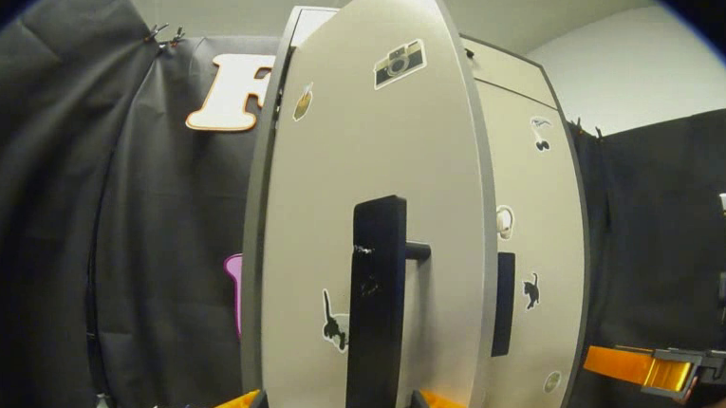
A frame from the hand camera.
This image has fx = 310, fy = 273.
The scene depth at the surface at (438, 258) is 14.4cm.
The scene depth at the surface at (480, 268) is 12.6cm.
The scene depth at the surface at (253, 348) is 25.3cm.
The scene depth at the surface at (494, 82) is 45.9cm.
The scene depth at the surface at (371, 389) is 11.3cm.
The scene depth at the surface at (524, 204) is 38.5cm.
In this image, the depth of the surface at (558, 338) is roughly 34.0cm.
